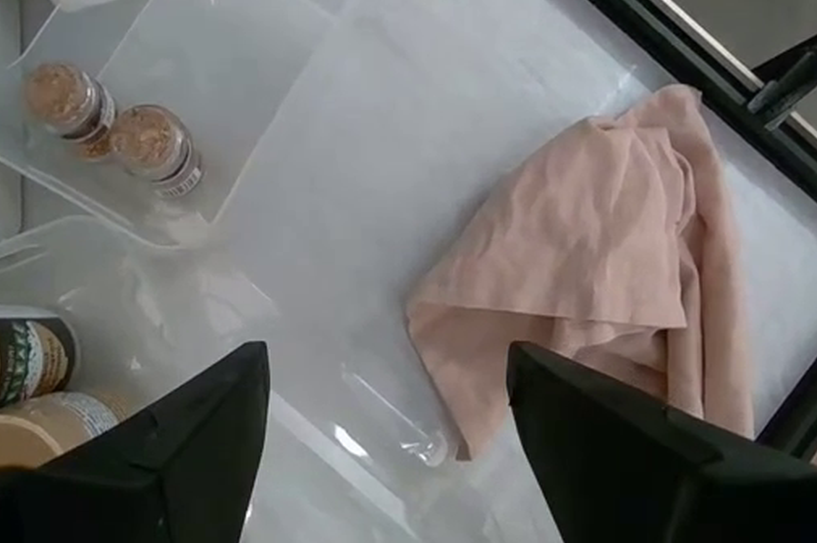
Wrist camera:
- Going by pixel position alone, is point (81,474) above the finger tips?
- No.
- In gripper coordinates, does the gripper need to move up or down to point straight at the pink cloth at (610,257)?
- Down.
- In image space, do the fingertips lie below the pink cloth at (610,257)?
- Yes.
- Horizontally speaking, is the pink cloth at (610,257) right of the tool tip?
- Yes.
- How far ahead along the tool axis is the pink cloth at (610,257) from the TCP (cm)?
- 16.4cm.
